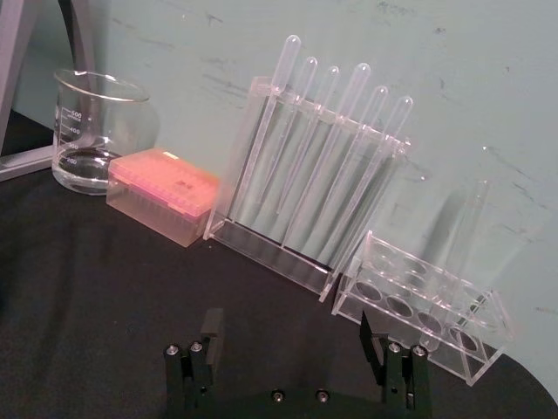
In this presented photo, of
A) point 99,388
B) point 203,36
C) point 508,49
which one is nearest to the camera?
point 99,388

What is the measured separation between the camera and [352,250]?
0.419 metres

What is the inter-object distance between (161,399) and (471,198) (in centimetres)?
34.4

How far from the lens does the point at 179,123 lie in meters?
0.436

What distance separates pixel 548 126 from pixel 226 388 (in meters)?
0.367

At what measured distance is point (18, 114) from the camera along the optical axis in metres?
0.503

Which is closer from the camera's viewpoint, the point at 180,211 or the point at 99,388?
the point at 99,388

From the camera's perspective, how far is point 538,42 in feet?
0.979

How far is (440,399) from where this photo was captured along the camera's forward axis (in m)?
0.318

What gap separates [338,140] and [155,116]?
23.8cm

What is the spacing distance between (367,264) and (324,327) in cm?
7.8

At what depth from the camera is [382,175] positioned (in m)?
0.371

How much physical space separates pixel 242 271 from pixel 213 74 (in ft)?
0.754

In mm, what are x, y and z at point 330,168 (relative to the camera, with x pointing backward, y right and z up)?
(-392, 62, 47)

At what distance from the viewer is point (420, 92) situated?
0.341 meters

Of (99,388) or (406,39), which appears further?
(406,39)

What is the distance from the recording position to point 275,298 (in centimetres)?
35.7

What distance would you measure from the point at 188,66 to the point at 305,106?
0.509 feet

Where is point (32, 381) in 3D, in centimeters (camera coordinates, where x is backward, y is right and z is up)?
(-21.4, -15.3, -10.8)

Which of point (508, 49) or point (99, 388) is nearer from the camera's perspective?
point (99, 388)

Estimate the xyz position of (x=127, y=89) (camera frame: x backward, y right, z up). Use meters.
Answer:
(-0.416, -0.182, 0.146)

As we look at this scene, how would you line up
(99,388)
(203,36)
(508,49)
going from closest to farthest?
(99,388) → (508,49) → (203,36)

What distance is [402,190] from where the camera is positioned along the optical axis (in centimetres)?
38.2
